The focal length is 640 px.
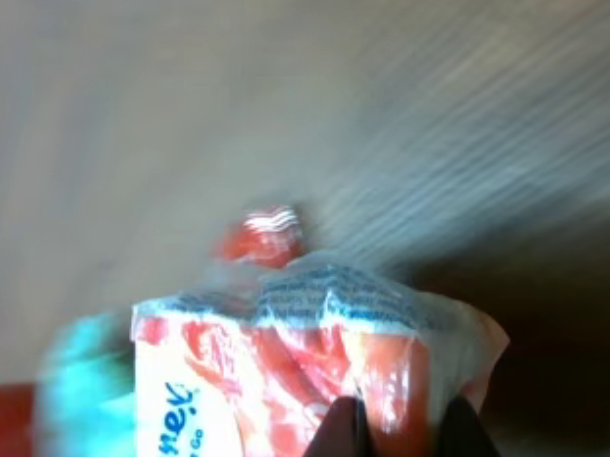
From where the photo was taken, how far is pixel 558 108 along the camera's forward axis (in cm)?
10.7

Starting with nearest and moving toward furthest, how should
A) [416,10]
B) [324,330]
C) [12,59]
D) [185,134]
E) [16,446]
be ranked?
1. [324,330]
2. [416,10]
3. [185,134]
4. [16,446]
5. [12,59]

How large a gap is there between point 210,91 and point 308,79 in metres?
0.048

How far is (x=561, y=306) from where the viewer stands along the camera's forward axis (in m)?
0.109

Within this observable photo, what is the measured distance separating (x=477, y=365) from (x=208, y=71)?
0.139 metres

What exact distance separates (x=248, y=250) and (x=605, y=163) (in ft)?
0.356

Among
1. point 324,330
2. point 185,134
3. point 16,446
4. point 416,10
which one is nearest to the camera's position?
point 324,330

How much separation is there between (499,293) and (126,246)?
17.2 centimetres

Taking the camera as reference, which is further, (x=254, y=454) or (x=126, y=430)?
(x=126, y=430)

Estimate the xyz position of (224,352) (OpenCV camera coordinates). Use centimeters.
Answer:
(-1.3, 2.1, 11.3)

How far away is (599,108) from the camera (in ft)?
0.330

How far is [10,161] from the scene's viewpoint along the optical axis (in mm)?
368

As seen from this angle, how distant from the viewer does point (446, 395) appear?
8.3 centimetres

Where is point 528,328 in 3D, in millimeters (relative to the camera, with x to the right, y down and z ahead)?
(42, 19, 115)

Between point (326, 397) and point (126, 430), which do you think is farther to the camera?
point (126, 430)

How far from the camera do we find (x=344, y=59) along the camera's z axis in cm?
15.1

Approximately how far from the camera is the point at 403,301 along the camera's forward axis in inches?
3.63

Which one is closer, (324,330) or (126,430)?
(324,330)

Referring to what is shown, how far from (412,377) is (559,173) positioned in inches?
1.96

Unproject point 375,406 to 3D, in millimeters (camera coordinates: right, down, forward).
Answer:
(9, 23, 84)

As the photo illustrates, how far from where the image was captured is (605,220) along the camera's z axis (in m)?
0.101

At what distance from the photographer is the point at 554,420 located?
0.112m

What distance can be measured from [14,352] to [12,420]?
4.62 inches
